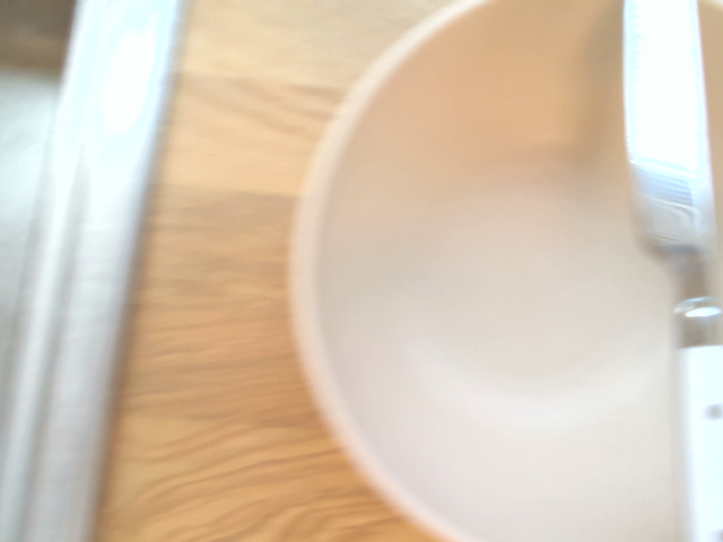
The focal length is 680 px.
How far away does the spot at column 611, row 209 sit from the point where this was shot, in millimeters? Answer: 303mm
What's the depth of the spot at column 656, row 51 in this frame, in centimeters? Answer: 22.8cm
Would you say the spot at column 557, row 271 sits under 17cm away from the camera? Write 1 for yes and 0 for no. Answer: 0
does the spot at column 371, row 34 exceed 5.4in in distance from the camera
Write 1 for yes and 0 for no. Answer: 1
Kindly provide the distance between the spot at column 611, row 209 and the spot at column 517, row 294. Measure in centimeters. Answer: 5.5cm
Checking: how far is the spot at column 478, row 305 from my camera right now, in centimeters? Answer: 30.1cm
